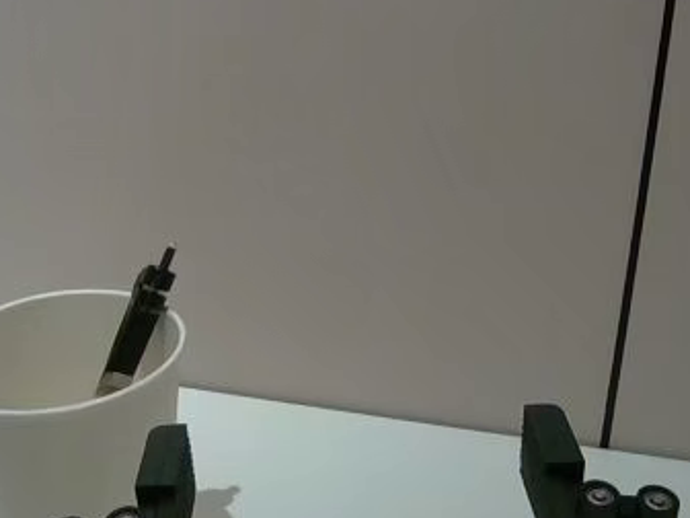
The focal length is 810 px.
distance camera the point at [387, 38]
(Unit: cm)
Around 36.7cm.
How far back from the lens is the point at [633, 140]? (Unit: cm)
Around 35.8cm.
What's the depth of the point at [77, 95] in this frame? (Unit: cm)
Around 42.2cm.
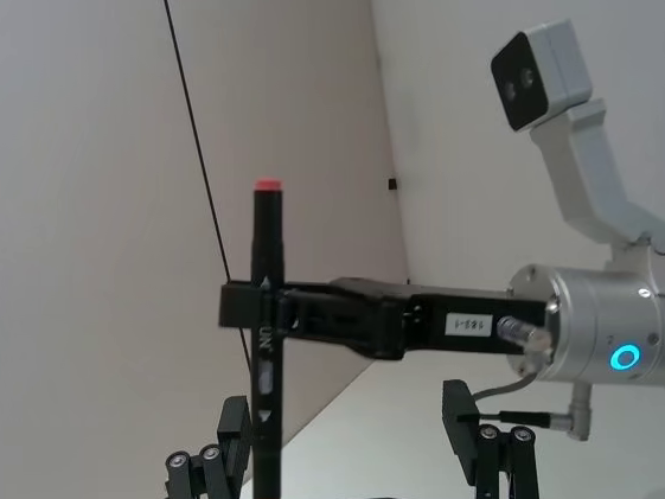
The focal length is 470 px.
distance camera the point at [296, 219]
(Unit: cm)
Around 57.5cm.
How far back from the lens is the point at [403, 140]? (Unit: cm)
Around 75.8cm.
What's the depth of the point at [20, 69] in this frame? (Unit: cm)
Around 32.5cm.
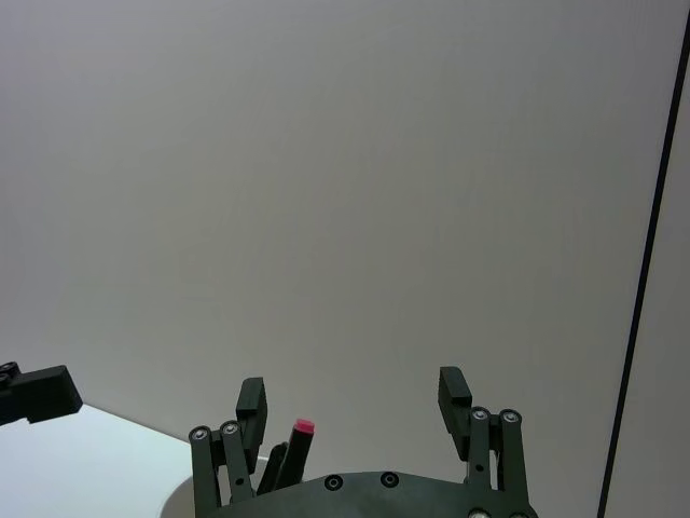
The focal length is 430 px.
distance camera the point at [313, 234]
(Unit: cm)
Around 36.8cm.
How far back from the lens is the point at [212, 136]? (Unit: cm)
Around 39.4cm.
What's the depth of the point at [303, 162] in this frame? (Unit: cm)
Around 35.7cm.
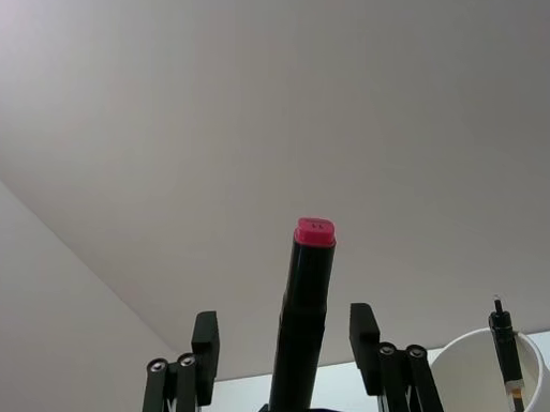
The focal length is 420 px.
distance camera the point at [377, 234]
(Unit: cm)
Around 44.0cm.
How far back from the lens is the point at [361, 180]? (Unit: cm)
Around 40.6cm.
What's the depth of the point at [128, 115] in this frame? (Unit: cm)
Around 50.8cm.
